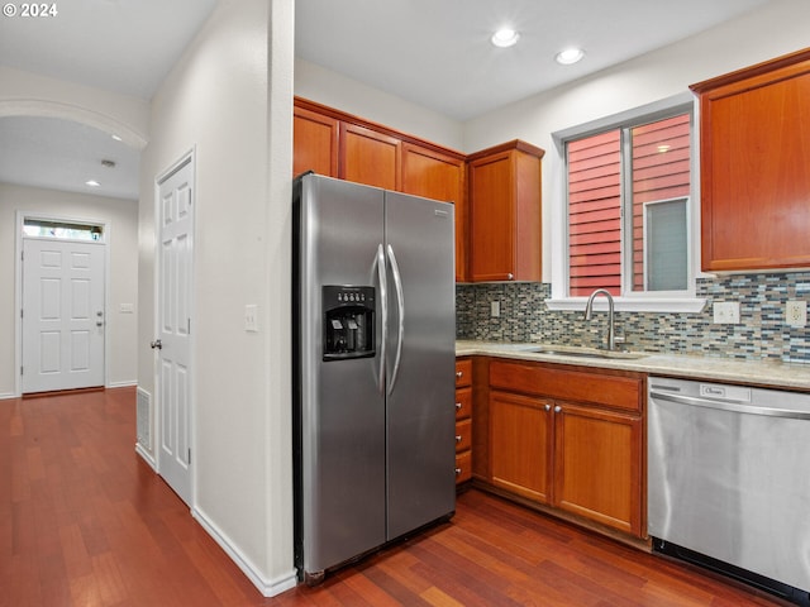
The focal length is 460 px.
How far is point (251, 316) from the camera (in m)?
1.964
